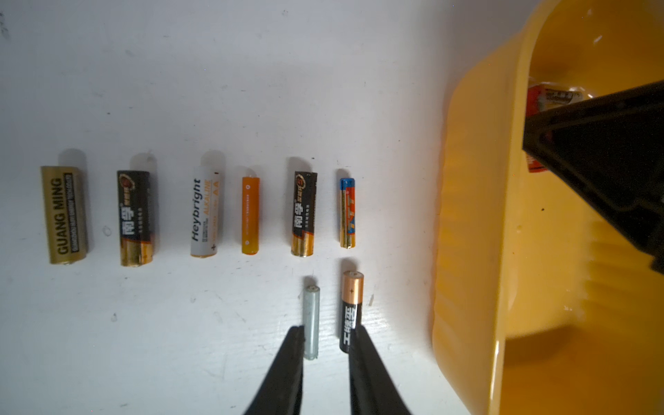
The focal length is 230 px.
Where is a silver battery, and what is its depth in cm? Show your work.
Pixel: (310, 309)
Opposite edges: (309, 360), (311, 285)
Size in the image = √((311 - 309)² + (360 - 285)²) = 75 px
Actual size ≈ 4.6 cm
Distance = focal length × actual size / size in the image = 230 × 4.6 / 75 = 14.1 cm
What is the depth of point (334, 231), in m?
0.157
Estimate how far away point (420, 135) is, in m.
0.164
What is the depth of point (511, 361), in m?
0.186
